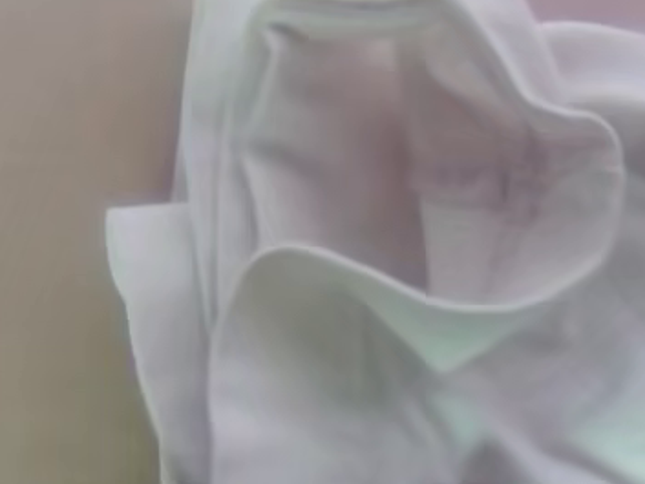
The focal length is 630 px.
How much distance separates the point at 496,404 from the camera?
116 mm

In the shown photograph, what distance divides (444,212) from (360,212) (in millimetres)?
17

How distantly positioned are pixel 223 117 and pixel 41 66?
2.02 inches

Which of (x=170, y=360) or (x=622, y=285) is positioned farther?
(x=622, y=285)

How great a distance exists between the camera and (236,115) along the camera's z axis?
4.86 inches

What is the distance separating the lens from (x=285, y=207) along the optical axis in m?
0.119

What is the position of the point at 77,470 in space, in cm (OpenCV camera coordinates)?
(-5.0, 4.5, 11.6)

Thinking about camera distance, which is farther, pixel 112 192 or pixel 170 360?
pixel 112 192

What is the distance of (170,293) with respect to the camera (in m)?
0.113

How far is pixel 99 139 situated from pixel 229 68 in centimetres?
3.3

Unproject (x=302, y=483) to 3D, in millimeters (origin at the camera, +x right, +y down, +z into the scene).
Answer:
(-3, 40, 99)

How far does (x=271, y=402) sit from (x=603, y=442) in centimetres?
7.5

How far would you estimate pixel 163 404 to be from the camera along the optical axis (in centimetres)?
10.6

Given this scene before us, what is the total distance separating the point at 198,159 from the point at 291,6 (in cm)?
3.8

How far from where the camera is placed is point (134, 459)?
118mm

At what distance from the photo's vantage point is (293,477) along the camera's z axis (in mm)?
99

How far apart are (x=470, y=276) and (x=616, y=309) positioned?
39 mm

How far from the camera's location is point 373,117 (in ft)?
0.421

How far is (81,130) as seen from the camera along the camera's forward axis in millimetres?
134

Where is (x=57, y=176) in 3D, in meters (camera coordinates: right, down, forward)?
(-0.058, -0.016, 0.130)

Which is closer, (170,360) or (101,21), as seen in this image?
(170,360)
